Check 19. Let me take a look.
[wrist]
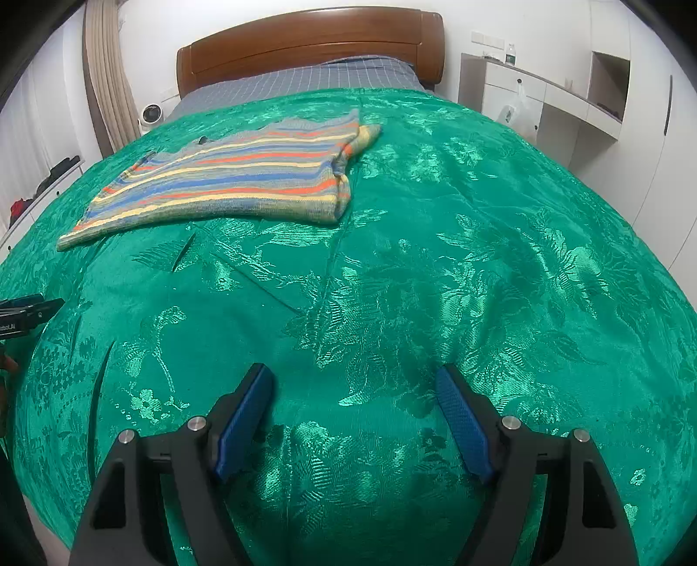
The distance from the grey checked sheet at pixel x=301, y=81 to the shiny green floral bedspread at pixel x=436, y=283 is 137.6 centimeters.
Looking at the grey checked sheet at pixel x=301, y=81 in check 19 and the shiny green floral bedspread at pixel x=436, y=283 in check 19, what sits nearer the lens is the shiny green floral bedspread.
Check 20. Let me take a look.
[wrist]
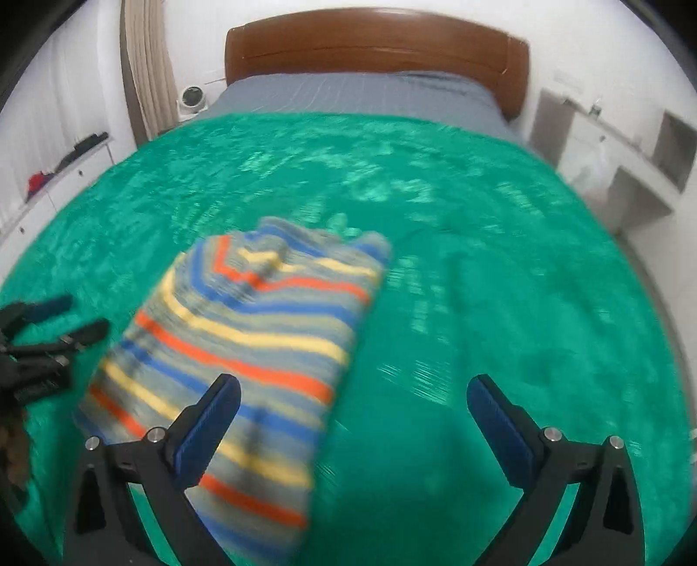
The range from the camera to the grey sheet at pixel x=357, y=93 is 85.6 centimeters.
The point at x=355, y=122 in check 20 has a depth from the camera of 59.9 centimeters.
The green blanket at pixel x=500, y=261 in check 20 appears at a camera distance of 25.3 centimeters.
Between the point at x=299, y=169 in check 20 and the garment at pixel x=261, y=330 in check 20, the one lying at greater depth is the point at x=299, y=169 in check 20.
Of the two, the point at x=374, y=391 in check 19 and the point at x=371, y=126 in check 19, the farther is the point at x=371, y=126 in check 19.
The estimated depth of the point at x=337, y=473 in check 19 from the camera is 7.7 centimeters.
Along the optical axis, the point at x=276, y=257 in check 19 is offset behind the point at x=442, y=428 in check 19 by 5.9 centimeters.
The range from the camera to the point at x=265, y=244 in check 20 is 22.6 centimeters.
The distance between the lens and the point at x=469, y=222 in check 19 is 16.3 centimeters.
